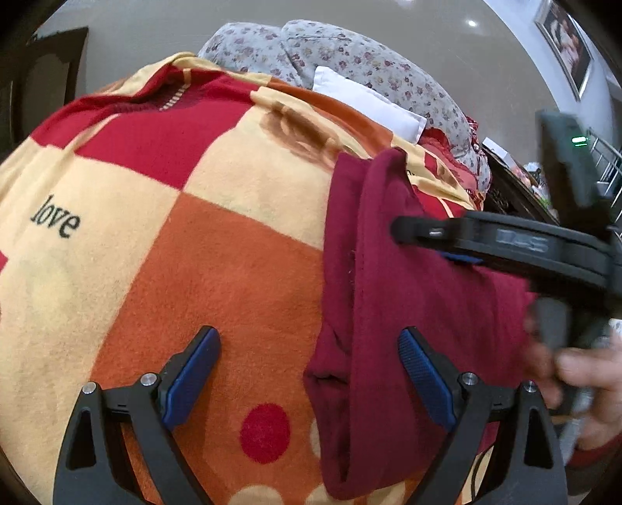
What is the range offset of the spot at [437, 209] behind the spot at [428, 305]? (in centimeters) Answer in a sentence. The extra depth of the spot at [437, 209] over the spot at [428, 305] is 24.0 cm.
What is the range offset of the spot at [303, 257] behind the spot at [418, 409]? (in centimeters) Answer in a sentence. The extra depth of the spot at [303, 257] over the spot at [418, 409] is 5.8 cm.
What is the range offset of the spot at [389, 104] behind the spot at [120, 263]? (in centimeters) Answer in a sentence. The extra depth of the spot at [389, 104] over the spot at [120, 263] is 52.8 cm.
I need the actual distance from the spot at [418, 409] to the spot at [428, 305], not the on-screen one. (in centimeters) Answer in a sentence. The direct distance between the spot at [418, 409] and the spot at [428, 305] works out to 6.4 cm.
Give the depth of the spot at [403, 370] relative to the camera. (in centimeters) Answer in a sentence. In this image, the depth of the spot at [403, 370] is roughly 10.4 cm.
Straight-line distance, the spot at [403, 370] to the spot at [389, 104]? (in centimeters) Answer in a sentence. The distance separating the spot at [403, 370] and the spot at [389, 104] is roughly 79.8 cm.
